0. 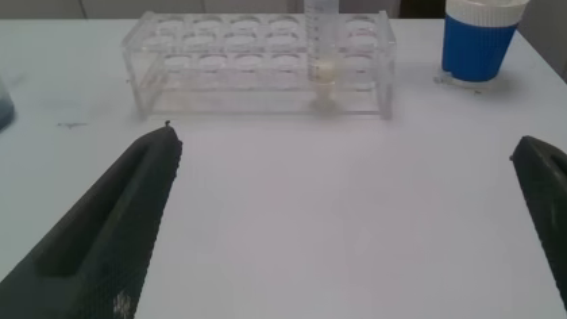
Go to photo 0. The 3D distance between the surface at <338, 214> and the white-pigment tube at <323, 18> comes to 0.167 m.
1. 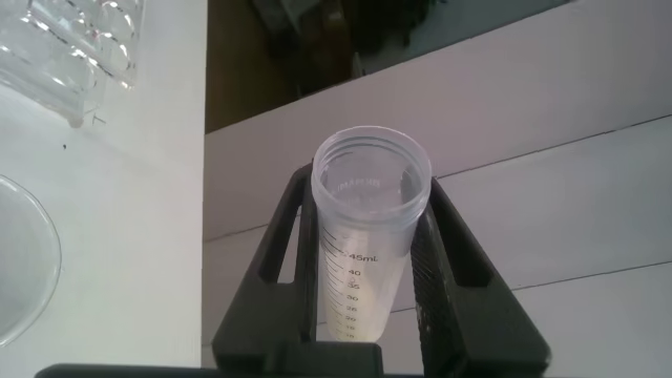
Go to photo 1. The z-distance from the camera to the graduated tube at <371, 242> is 0.104 m.
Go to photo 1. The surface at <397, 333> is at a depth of 0.964 m.
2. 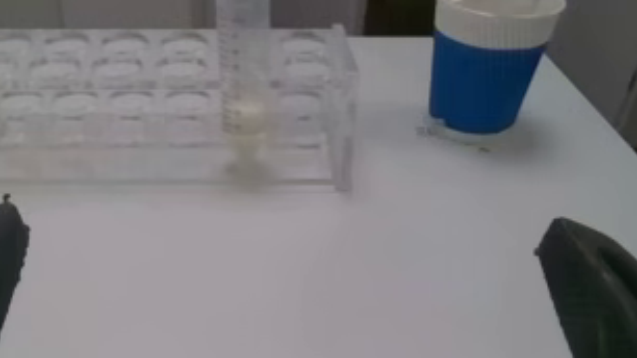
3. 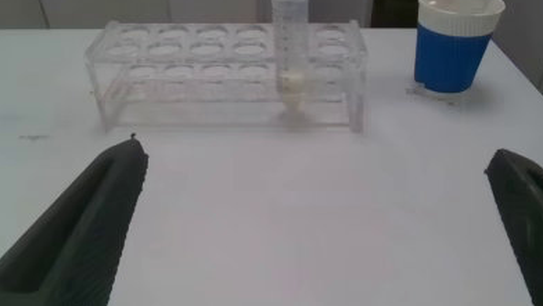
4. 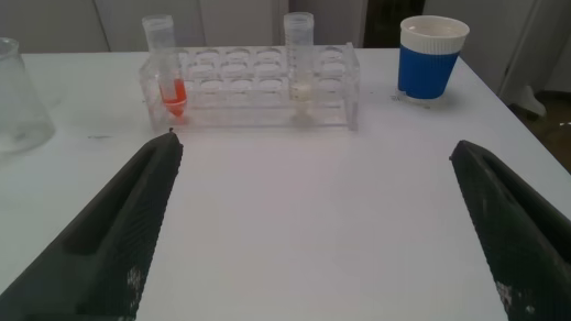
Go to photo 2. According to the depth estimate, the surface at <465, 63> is 0.451 m from the camera.
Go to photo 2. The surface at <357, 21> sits 1.305 m from the camera.
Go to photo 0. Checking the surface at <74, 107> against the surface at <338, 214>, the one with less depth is the surface at <338, 214>.
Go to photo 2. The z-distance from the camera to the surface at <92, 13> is 1.294 m.
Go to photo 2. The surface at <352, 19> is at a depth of 1.296 m.
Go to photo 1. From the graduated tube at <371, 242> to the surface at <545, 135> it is 1.174 m.
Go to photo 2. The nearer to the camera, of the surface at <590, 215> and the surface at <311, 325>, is the surface at <311, 325>.
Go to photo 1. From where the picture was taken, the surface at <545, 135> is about 1.060 m away.
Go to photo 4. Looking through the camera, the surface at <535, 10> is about 1.350 m away.
